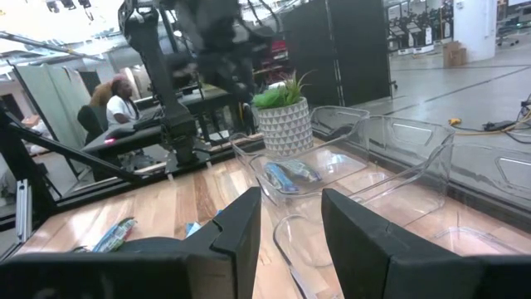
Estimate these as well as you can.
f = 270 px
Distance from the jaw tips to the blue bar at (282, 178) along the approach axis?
Close to 15.2 in.
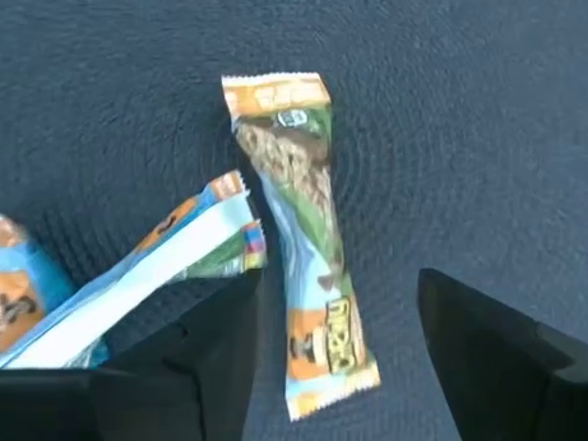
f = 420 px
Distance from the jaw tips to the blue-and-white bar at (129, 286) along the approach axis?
Close to 1.2 in.
